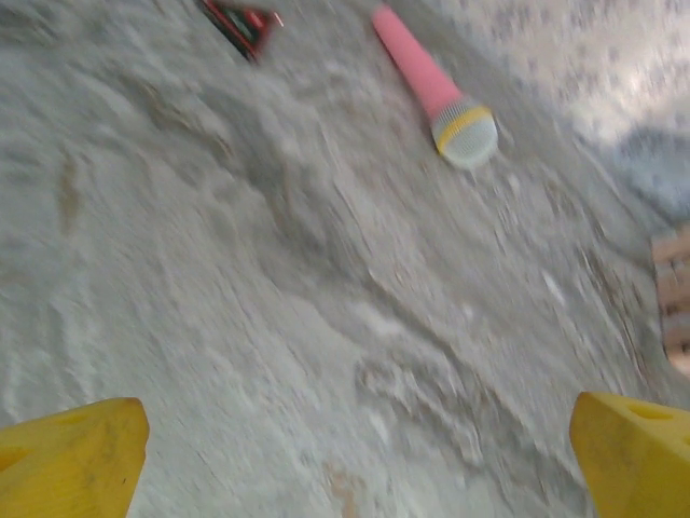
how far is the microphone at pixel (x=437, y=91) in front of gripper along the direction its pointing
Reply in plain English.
Around 12.6 inches to go.
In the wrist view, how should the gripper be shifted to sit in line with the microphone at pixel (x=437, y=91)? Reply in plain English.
About 2.9 inches to the right and 1.6 inches up.
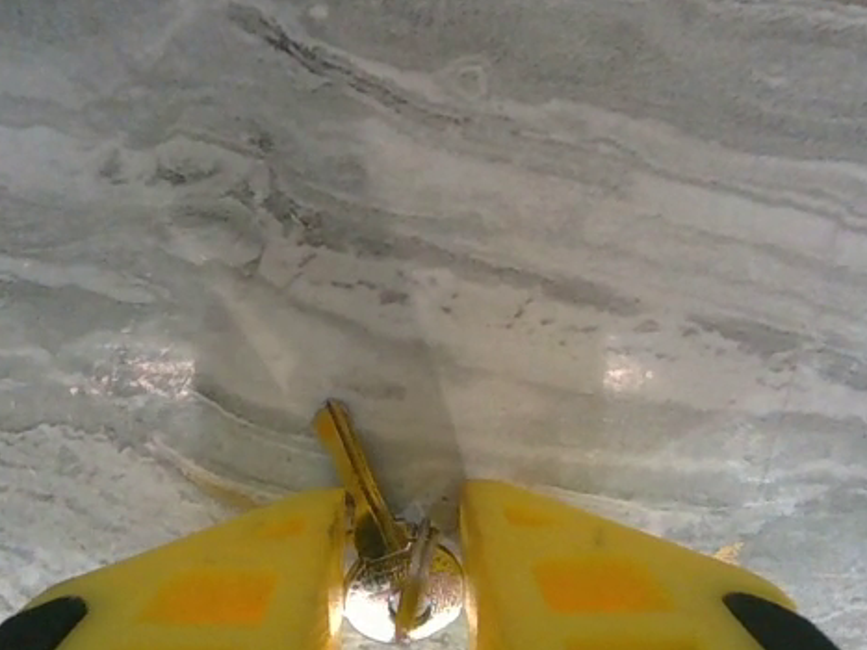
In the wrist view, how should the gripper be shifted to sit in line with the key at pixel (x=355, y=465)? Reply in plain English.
About 0.3 inches to the left and 0.3 inches up.
